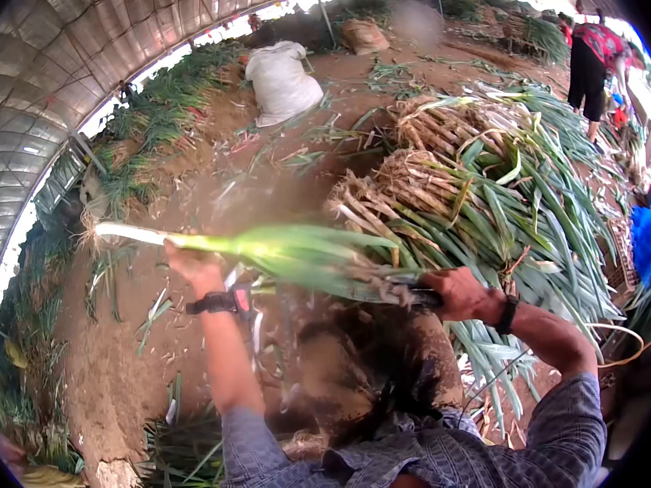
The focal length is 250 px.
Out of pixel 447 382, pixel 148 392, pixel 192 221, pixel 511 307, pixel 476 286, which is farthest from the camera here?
pixel 192 221

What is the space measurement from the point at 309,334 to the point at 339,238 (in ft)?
0.727

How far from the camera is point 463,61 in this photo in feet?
6.145

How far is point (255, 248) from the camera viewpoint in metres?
0.477

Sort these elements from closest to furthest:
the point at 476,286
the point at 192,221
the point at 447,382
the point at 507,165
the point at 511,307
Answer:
the point at 511,307 → the point at 476,286 → the point at 447,382 → the point at 507,165 → the point at 192,221

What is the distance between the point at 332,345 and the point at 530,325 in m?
0.393

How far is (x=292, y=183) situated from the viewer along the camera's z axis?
1.414m

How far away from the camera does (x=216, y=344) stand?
354 millimetres

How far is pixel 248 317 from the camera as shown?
0.418 metres

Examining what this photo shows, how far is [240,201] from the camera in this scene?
148.1cm

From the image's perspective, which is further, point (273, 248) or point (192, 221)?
point (192, 221)

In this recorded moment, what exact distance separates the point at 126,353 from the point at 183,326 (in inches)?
22.57

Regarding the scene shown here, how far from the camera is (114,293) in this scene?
1.400 metres

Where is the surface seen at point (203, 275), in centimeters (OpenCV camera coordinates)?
(-21.0, 5.7, 39.4)

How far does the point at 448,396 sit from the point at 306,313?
0.705 meters

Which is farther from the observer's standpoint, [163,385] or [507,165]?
[163,385]

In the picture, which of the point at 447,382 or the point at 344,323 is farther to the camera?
the point at 344,323

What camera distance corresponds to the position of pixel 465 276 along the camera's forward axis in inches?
15.01

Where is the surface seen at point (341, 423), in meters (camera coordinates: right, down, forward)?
(0.042, 0.396, 0.444)

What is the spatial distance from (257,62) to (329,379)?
182.4 cm

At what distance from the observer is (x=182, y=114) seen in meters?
1.676

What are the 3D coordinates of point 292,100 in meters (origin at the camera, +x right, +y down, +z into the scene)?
(-0.246, -1.123, 1.714)

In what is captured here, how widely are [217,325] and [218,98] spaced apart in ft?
6.678
